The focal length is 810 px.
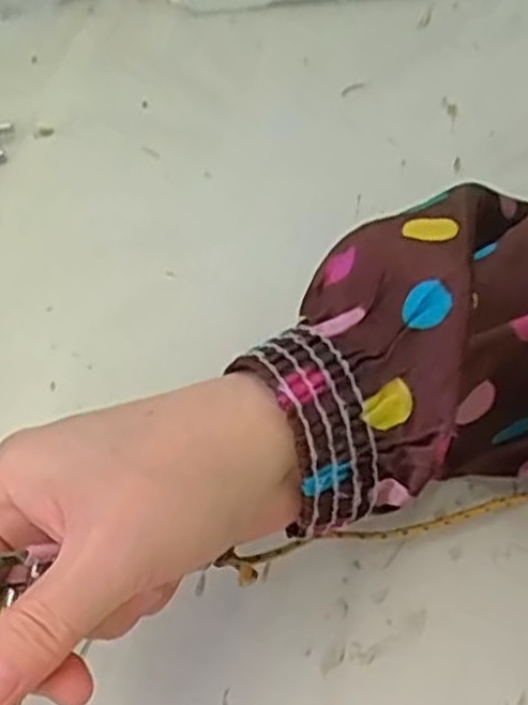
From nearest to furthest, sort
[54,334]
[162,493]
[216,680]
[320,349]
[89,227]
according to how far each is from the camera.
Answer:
[162,493]
[320,349]
[216,680]
[54,334]
[89,227]

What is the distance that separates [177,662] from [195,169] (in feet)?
0.807

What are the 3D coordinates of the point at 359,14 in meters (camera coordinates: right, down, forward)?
(0.053, -0.189, 0.479)

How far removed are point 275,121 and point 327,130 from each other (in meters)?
0.028

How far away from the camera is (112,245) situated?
1.288ft

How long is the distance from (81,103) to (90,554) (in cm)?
29.9

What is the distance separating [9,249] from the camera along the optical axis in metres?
0.390

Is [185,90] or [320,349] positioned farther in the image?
[185,90]

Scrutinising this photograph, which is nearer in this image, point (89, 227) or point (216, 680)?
point (216, 680)

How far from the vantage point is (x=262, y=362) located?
231mm

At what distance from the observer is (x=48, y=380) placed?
0.345m

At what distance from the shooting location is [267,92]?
1.478 feet

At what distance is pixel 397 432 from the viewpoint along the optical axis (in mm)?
234

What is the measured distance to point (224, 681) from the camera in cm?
27.5

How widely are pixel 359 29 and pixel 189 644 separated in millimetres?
350

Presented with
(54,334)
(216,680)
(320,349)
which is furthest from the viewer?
(54,334)

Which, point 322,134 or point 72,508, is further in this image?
point 322,134

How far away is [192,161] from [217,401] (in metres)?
0.226

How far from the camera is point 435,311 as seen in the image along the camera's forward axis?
0.232 m

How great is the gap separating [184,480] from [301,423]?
0.036 metres

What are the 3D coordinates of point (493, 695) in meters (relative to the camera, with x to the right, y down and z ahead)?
(0.079, 0.119, 0.273)

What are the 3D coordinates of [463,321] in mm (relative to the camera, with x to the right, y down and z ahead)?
(55, -8, 231)

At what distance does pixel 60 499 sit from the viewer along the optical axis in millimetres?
216
